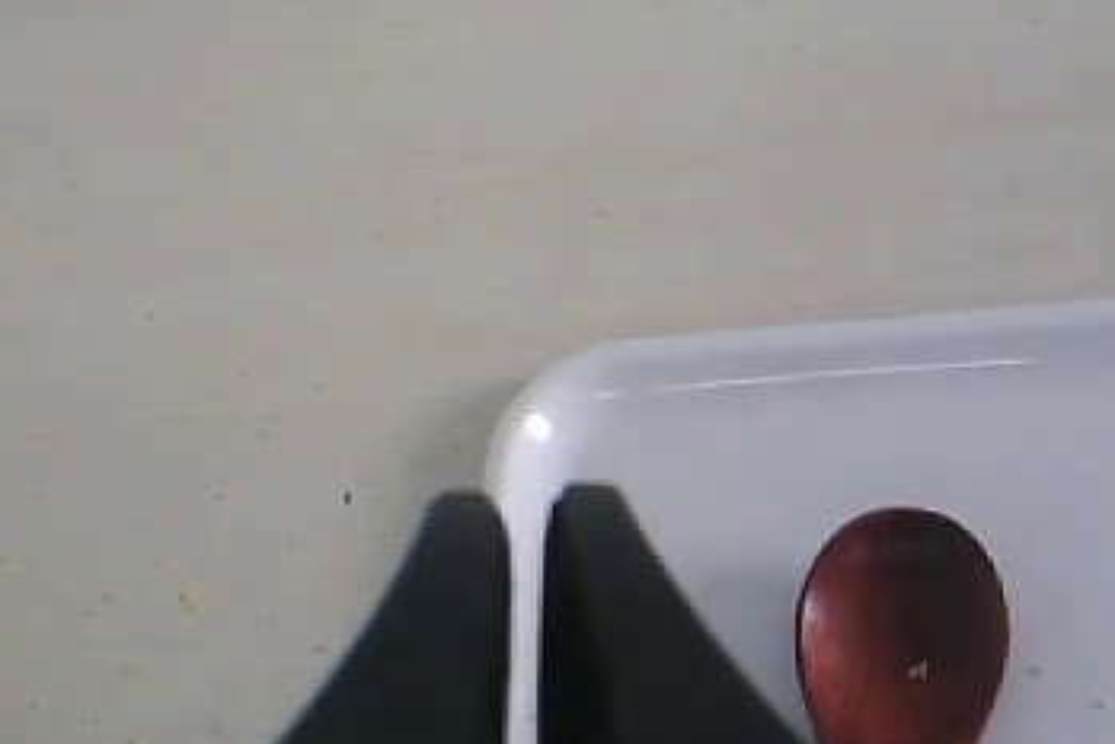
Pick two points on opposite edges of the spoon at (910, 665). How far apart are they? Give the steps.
Real size ≈ 4.1 cm
Opposite edges: (797, 609), (994, 707)
Size in pixels = sqrt((994 - 797)^2 + (707 - 609)^2) = 220 px
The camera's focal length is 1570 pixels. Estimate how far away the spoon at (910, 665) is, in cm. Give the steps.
Distance from the camera = focal length * real size / size in pixels = 1570 * 4.1 / 220 = 29.3 cm
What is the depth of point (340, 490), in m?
0.399
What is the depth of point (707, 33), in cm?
47.8
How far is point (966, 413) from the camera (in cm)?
35.9
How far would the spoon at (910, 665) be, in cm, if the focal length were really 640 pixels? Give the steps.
Distance from the camera = focal length * real size / size in pixels = 640 * 4.1 / 220 = 11.9 cm
